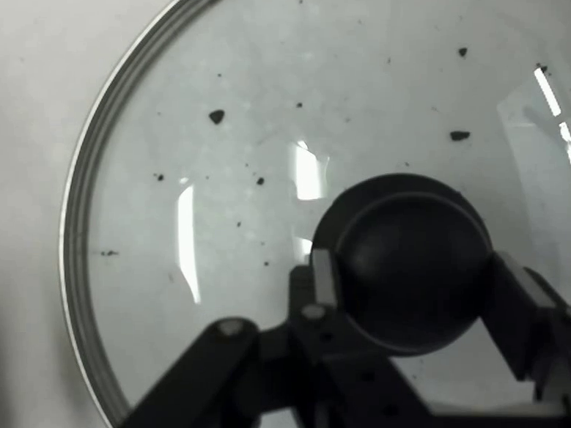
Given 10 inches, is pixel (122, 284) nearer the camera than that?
Yes

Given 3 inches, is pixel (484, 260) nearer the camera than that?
No

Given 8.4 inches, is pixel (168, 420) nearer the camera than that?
Yes

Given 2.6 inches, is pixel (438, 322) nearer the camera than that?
No

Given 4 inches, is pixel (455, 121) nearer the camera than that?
No

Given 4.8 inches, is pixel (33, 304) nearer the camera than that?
No

